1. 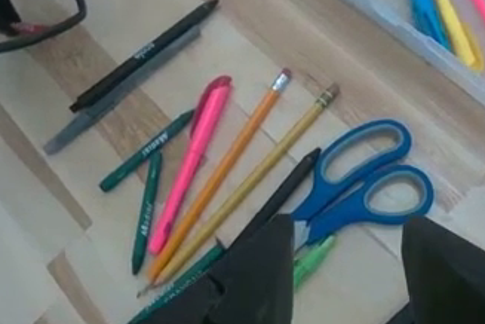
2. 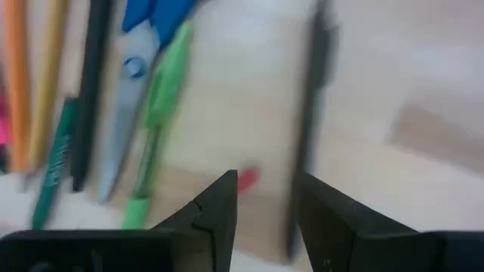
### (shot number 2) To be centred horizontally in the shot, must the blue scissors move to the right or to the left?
right

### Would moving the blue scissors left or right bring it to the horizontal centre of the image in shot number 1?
left

